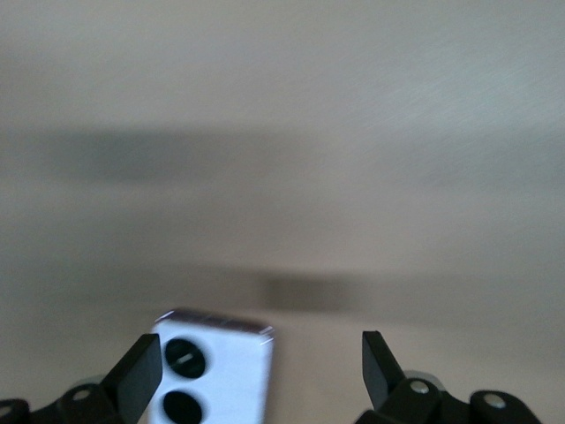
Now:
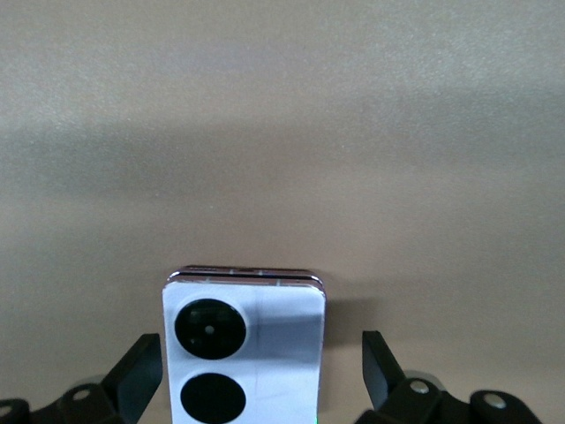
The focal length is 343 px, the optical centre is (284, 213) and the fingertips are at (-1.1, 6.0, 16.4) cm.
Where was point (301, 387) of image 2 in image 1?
[245, 407]
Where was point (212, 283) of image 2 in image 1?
[192, 325]
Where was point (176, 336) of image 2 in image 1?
[165, 356]
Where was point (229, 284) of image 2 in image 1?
[204, 328]
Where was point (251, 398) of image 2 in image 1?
[208, 413]
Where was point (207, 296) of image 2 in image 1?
[187, 334]
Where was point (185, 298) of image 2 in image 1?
[172, 332]
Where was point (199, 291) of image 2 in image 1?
[182, 330]
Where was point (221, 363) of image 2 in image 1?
[191, 381]
